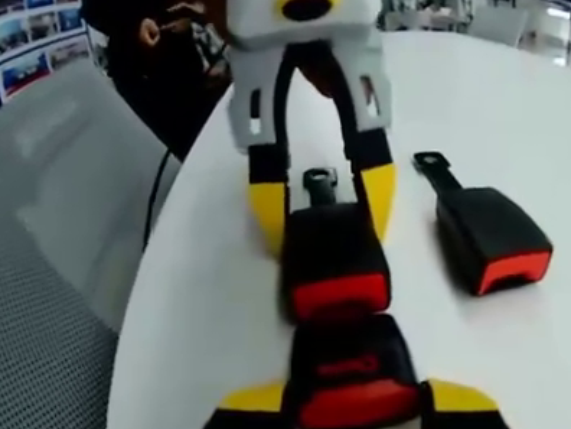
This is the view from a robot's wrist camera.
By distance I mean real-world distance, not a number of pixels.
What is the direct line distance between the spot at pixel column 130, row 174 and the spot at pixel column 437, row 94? 43 cm.
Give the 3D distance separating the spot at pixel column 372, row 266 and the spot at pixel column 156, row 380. 13 cm.
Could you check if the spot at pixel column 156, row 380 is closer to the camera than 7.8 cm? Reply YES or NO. NO.
